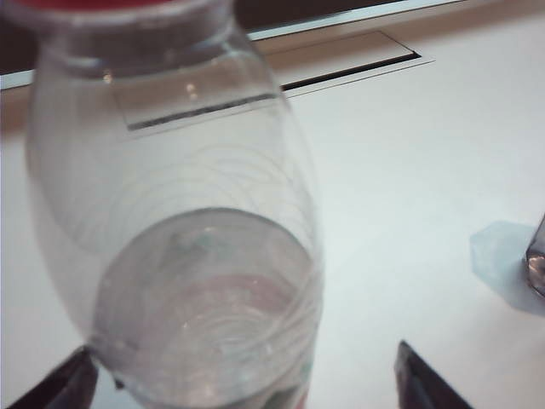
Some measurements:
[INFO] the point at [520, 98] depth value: 43.3 centimetres.
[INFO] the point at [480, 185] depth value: 33.1 centimetres.
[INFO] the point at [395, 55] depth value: 50.8 centimetres.
